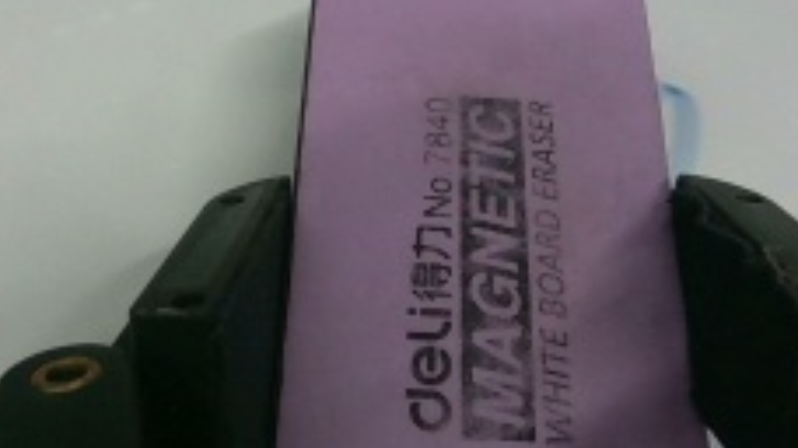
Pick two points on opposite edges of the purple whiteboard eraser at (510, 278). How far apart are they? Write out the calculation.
True size: about 4.4 cm
Endpoints: (292, 278), (677, 278)
Size in pixels = 677 - 292 = 385 px
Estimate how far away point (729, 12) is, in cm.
15.5
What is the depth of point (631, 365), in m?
0.08
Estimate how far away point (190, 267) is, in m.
0.07
